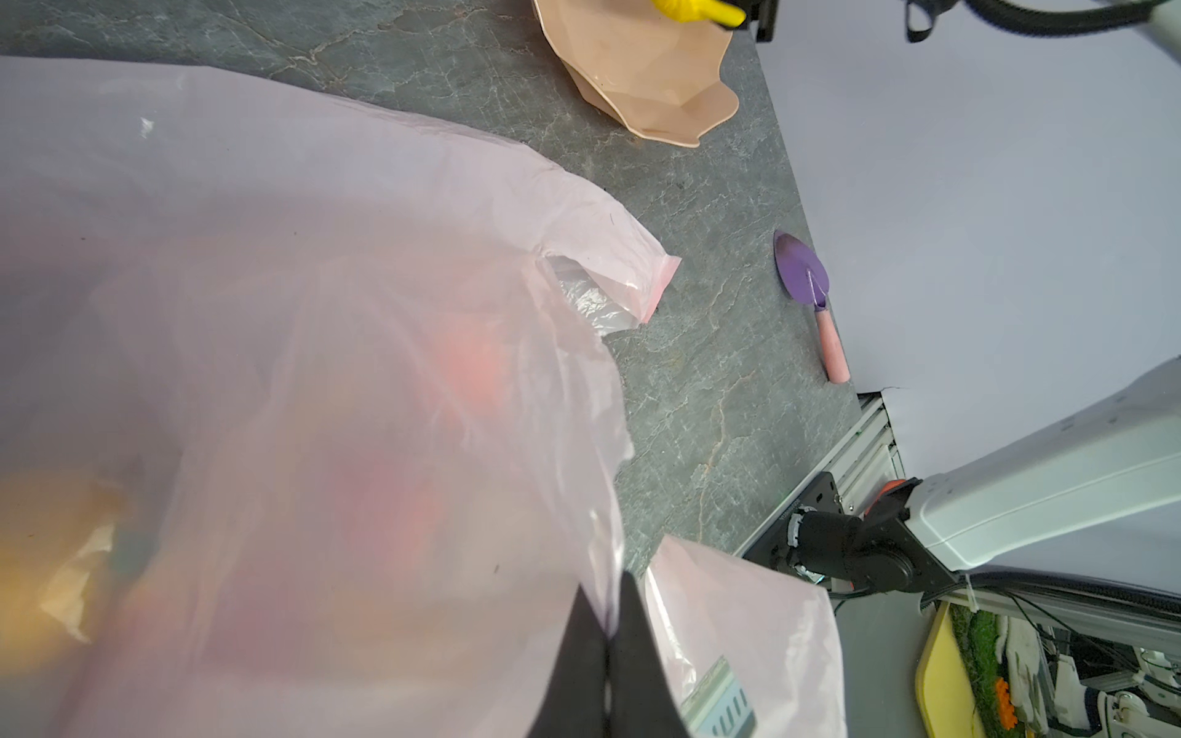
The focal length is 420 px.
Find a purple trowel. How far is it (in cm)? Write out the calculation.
Location: (797, 262)
Edge pixels: (782, 232), (849, 371)
Span in the image = sqrt((849 - 782)^2 + (371 - 232)^2) = 154 px
Actual span: about 20.1 cm
Distance from the camera = focal length * actual span / span in the image = 420 * 20.1 / 154 = 54.8 cm
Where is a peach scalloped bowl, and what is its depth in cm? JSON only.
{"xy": [641, 63], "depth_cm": 41.9}
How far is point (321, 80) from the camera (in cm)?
26.2
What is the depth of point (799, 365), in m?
0.54
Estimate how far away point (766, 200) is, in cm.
55.3
